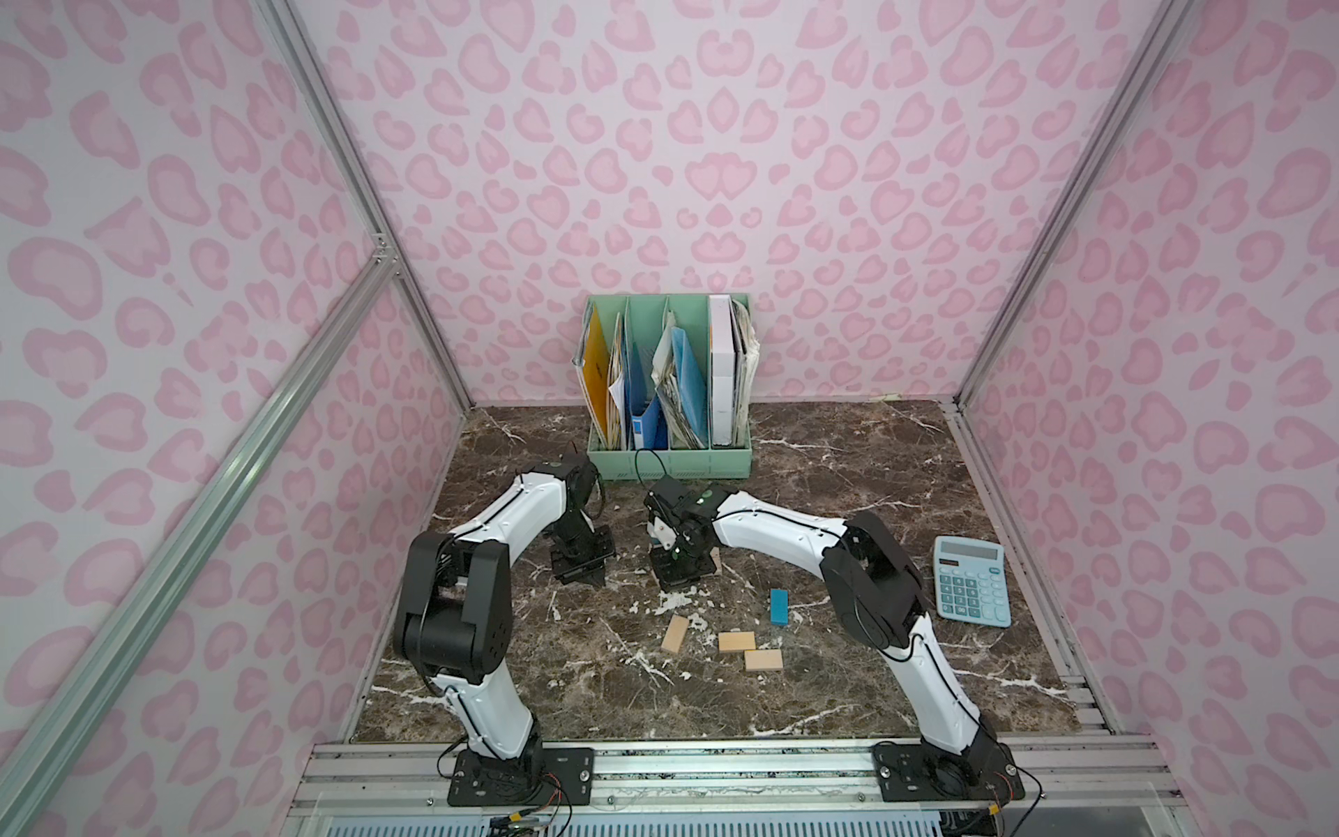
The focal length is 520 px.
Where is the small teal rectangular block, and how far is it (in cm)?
(780, 600), 91.5 cm
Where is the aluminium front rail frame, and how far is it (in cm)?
(362, 786), 74.8 cm
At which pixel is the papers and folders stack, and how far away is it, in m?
(653, 383), 0.960 m
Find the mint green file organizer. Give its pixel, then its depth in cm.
(669, 376), 95.9 cm
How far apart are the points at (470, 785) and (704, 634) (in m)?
0.402
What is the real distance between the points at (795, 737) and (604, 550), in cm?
40.5
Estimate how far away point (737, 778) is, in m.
0.759
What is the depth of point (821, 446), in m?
1.157
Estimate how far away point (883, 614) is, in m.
0.558
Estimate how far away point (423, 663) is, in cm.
50.1
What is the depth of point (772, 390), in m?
1.254
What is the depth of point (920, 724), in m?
0.662
